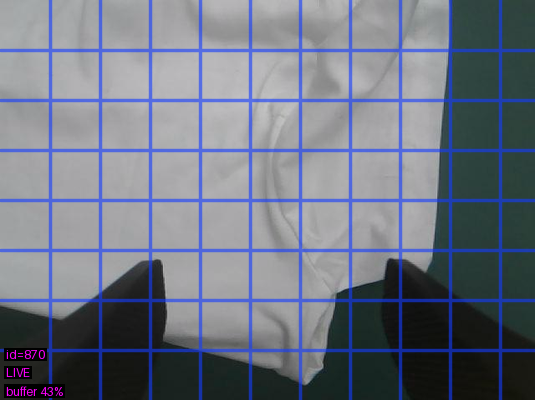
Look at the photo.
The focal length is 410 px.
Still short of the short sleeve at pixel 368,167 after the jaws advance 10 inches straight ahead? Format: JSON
{"estimate": false}
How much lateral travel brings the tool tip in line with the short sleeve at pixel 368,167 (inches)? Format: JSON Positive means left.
{"left_in": -2.6}
